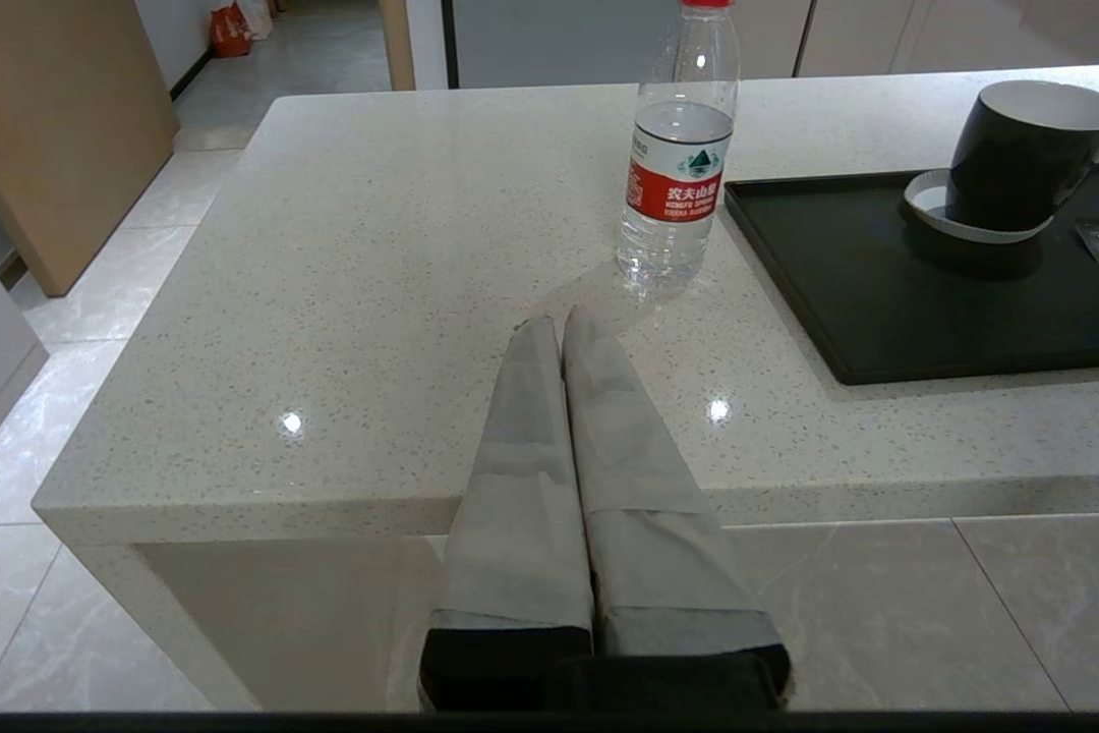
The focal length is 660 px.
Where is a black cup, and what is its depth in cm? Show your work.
Pixel: (1027, 153)
Edges: (1013, 230), (1056, 82)
Apparent size = sqrt((1056 - 1013)^2 + (230 - 82)^2) = 154 px
Actual size: about 10.9 cm
Distance from the camera = focal length * actual size / apparent size = 660 * 10.9 / 154 = 46.7 cm
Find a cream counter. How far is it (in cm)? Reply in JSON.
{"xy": [405, 255], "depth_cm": 53.4}
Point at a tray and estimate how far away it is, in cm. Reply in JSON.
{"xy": [915, 305], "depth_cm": 45.4}
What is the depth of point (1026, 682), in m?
1.09
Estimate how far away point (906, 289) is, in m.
0.47
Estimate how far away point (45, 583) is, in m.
1.35
